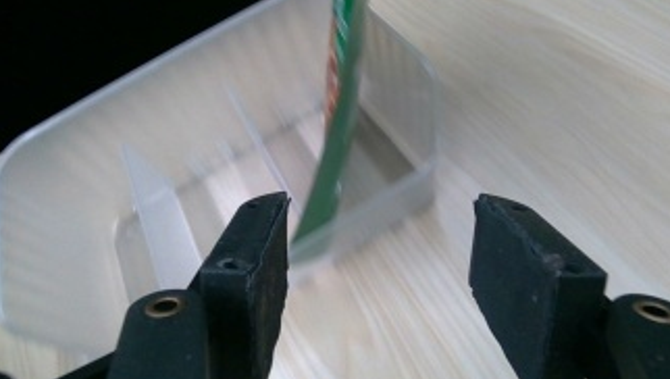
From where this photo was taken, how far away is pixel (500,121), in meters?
0.310 m
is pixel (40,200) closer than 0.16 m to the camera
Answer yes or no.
No
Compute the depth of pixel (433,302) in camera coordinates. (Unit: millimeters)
252 mm
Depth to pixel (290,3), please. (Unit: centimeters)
29.3 cm
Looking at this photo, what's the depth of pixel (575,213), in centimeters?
26.1 cm
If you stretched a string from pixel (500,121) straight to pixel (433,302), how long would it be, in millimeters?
137 mm
